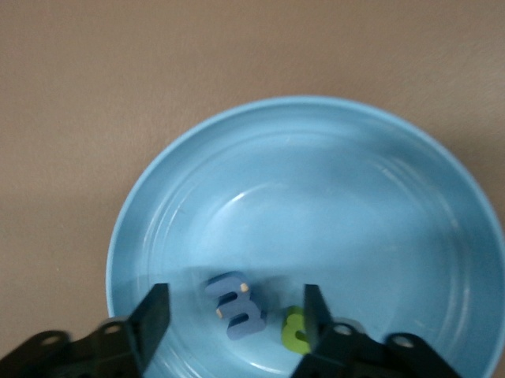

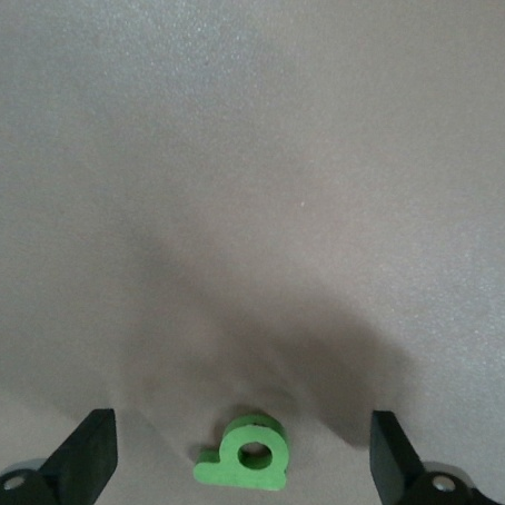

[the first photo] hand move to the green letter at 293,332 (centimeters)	3.2 to the right, 1.5 down and 0.3 forward
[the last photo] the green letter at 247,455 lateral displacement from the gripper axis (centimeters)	0.2 to the right
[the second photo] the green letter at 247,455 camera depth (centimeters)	15.2
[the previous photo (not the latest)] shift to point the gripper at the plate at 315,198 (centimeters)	4.4 to the right and 5.9 up
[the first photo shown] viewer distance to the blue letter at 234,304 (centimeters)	17.1
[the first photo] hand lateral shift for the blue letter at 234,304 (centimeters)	0.1 to the left
